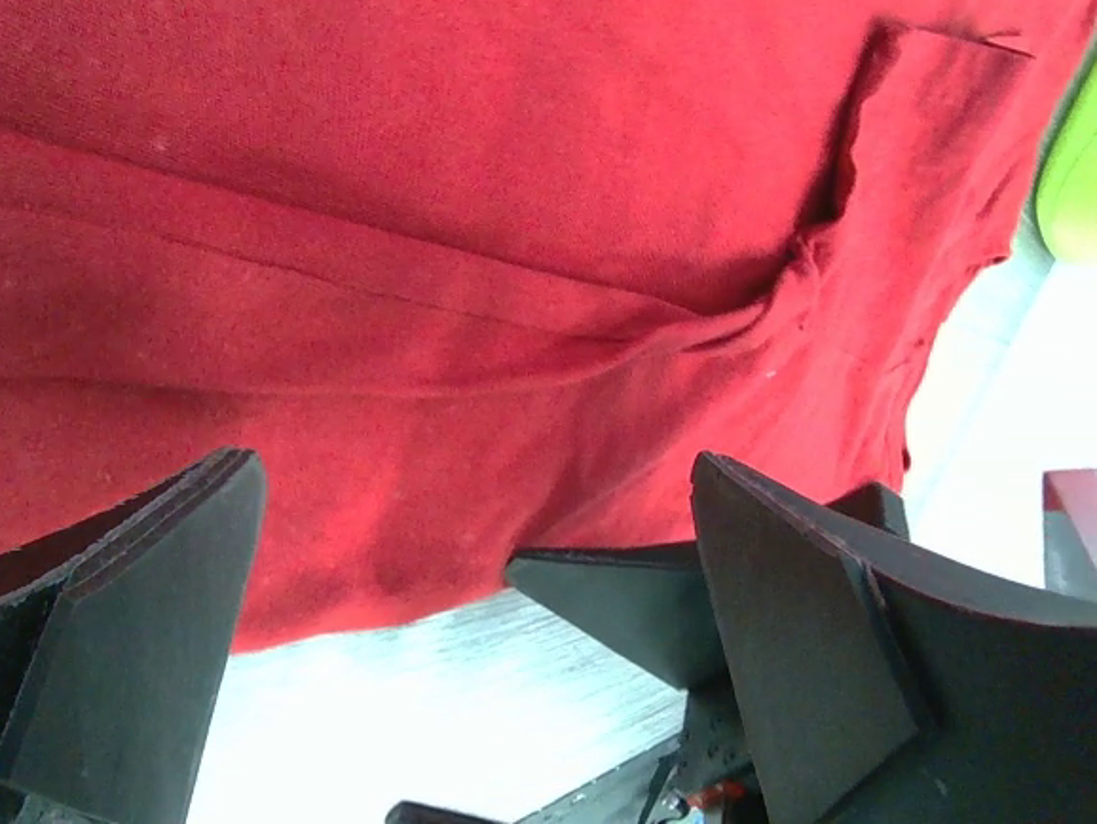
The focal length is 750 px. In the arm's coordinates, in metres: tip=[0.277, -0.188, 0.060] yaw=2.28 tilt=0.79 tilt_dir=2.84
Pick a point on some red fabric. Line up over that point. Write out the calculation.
Red fabric: pixel (483, 217)
Going straight down, the gripper lands at: (362, 387)
Offset right in the image ≈ 0.038 m
Offset up in the image ≈ 0.033 m
Image right, in the arm's axes = (cos(yaw), sin(yaw)) = (cos(2.28), sin(2.28)) = (-0.651, 0.759)
Image up, in the arm's axes = (-sin(yaw), cos(yaw)) = (-0.759, -0.651)
Move = offset right * image right + offset up * image up = 0.038 * (-0.651, 0.759) + 0.033 * (-0.759, -0.651) = (-0.050, 0.007) m
Goal = tip + move = (0.277, -0.188) + (-0.050, 0.007) = (0.227, -0.181) m
Distance to move = sqrt((-0.050)^2 + 0.007^2) = 0.050 m
Lined up before the move (within 0.02 m)? 0.050 >= 0.02, so no
